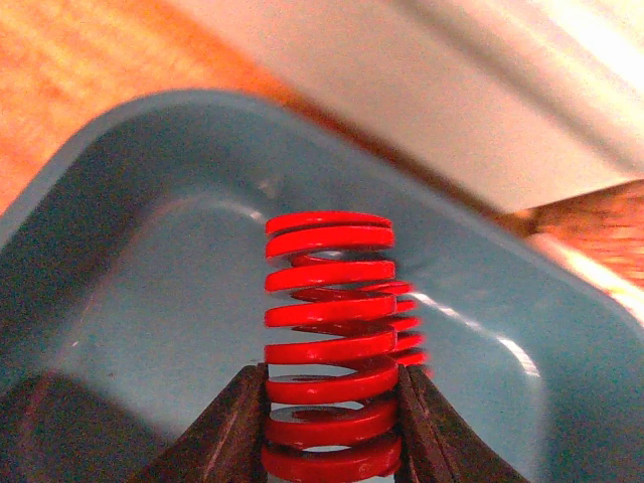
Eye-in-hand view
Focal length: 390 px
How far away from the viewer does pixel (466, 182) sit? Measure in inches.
7.4 inches

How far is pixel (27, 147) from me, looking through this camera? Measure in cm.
16.7 centimeters

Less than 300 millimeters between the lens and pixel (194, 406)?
yes

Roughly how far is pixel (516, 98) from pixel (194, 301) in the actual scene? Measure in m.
0.149 meters

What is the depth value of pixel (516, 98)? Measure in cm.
13.5 centimeters

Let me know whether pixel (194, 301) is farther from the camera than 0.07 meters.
yes

